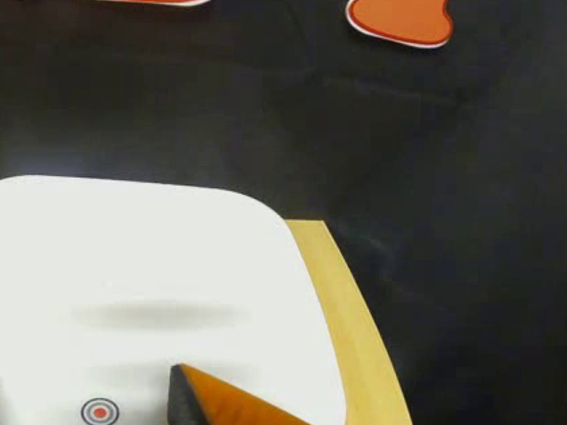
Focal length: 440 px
Of the spot at pixel <0, 65> and the spot at pixel <419, 289>, which sits deeper in the scene?
a: the spot at pixel <0, 65> b: the spot at pixel <419, 289>
b: the spot at pixel <419, 289>

How distant is the spot at pixel <408, 266> from the spot at pixel <419, 289>?
a: 22.1cm b: 5.6cm c: 11.1cm d: 44.1cm
b: 5.6cm

From this vantage point, how far off is the spot at pixel <372, 77>?
a: 14.8cm b: 87.0cm c: 26.7cm d: 48.2cm
d: 48.2cm

How far do you reckon the spot at pixel <368, 405> is from the spot at pixel <0, 65>?
a: 56.3cm b: 81.4cm
a: 56.3cm

What distance is there between the spot at pixel <84, 153> and the spot at pixel <209, 78>?
a: 12.7cm b: 18.0cm
b: 18.0cm

Report the depth value at the spot at pixel <368, 405>.
a: 43.0cm b: 80.4cm c: 150.0cm d: 23.1cm
a: 43.0cm

Who's farther from the camera here, the spot at pixel <209, 78> or the spot at pixel <408, 266>?
a: the spot at pixel <408, 266> b: the spot at pixel <209, 78>
a: the spot at pixel <408, 266>

At what distance from the camera does the spot at pixel <84, 153> appear?
a: 69.4cm b: 46.0cm
b: 46.0cm

